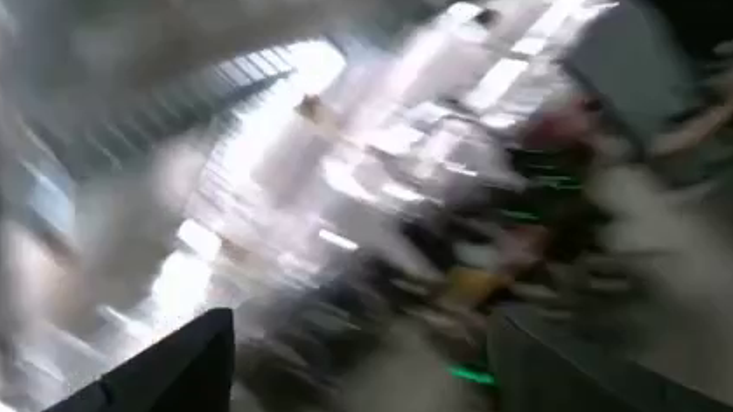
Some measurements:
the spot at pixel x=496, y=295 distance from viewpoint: 379 cm
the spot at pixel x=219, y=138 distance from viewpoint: 330 cm
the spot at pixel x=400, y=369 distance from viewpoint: 420 cm
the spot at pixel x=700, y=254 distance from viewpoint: 367 cm
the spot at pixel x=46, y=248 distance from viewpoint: 276 cm
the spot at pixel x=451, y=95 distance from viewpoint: 415 cm
